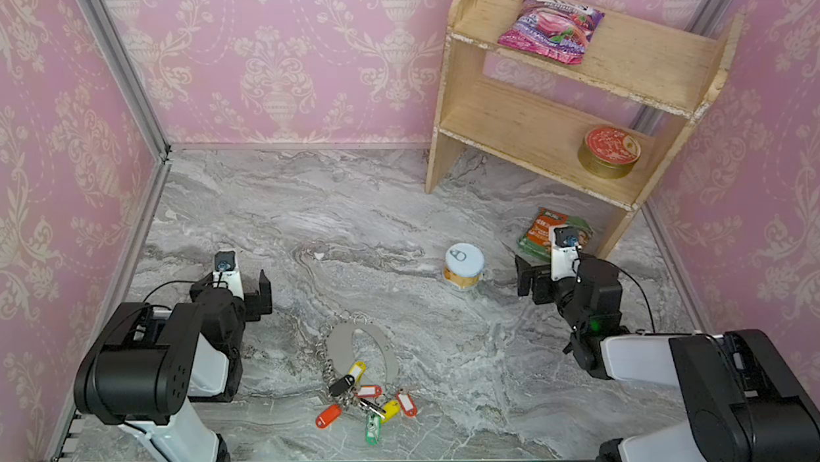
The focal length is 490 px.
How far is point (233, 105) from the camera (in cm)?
117.5
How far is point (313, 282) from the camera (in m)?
0.991
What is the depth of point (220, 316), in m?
0.725
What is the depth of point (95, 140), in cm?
100.0
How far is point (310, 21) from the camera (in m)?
1.012
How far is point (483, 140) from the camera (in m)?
0.954
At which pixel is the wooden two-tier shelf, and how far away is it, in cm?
(609, 158), 86.6 cm
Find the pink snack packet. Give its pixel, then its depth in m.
(560, 31), 0.758 m
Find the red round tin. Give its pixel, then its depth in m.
(605, 152), 0.876 m
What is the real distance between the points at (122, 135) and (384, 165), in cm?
61.0
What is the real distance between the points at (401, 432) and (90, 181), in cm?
75.8
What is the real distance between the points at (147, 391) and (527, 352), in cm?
66.9
